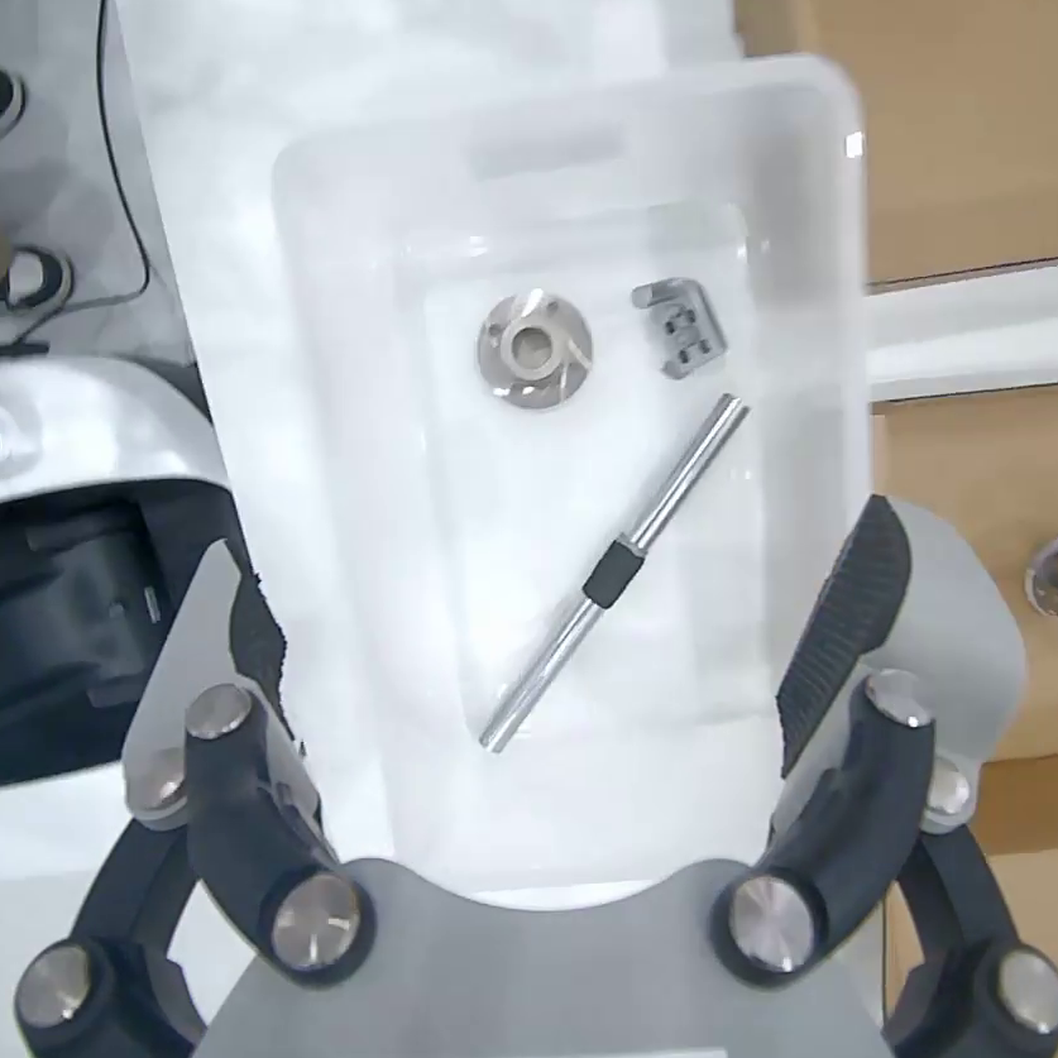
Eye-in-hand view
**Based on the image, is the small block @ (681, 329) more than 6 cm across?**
no

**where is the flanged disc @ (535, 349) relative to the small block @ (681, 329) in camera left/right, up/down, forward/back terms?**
left by 7.3 cm, down by 0.9 cm, forward by 0.5 cm

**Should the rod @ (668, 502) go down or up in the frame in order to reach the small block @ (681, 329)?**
up

